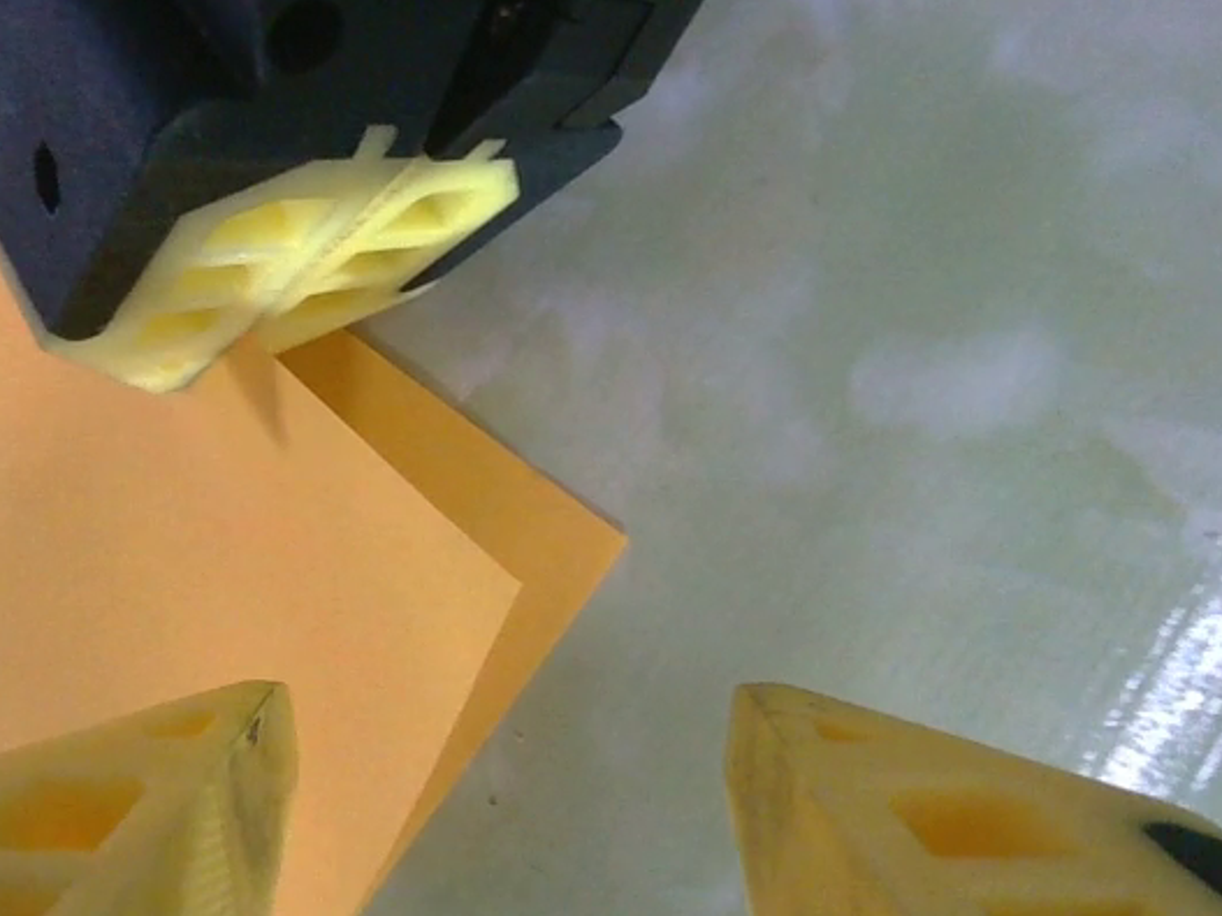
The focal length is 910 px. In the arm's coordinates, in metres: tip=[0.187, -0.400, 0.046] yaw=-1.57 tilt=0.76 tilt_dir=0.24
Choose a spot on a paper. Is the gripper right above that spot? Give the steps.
Paper: pixel (105, 597)
Spot straight below the gripper: (560, 653)
Offset right in the picture ≈ -0.072 m
Offset up in the picture ≈ 0.006 m
Picture right, in the arm's axes = (cos(yaw), sin(yaw)) = (cos(-1.57), sin(-1.57)) = (0.001, -1.000)
Picture up, in the arm's axes = (-sin(yaw), cos(yaw)) = (1.000, 0.001)
Move = offset right * picture right + offset up * picture up = -0.072 * (0.001, -1.000) + 0.006 * (1.000, 0.001) = (0.006, 0.072) m
New position = tip + move = (0.187, -0.400) + (0.006, 0.072) = (0.193, -0.328) m
Length of the move = sqrt(0.006^2 + 0.072^2) = 0.072 m
Lined up (within 0.02 m)? 0.072 >= 0.02, so no
